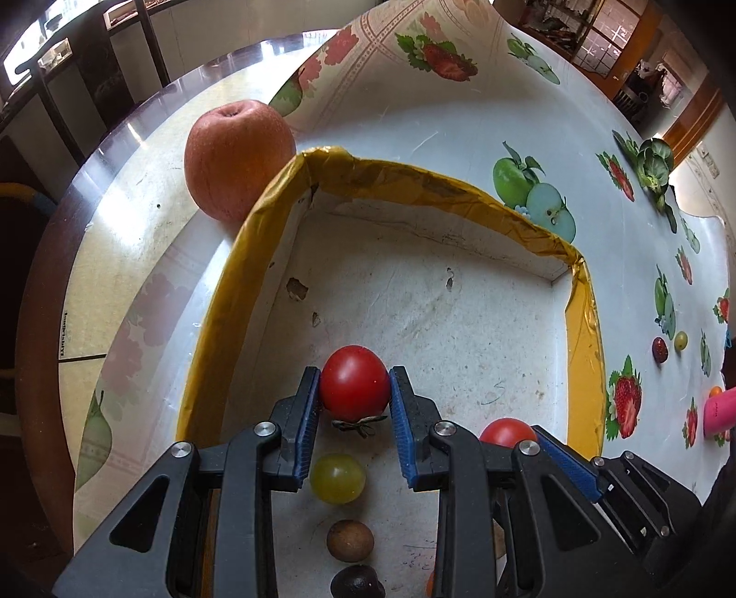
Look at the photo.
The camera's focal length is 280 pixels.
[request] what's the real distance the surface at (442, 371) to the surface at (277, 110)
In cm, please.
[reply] About 20.8 centimeters, straight-line.
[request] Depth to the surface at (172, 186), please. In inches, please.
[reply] The depth is 8.0 inches.
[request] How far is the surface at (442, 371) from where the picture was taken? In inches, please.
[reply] Somewhere near 5.4 inches.
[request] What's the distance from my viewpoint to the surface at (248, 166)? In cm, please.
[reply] Estimated at 12.3 centimeters.
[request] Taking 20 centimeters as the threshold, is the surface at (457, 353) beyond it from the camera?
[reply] no
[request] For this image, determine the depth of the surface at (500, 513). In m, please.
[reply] Somewhere near 0.054 meters.
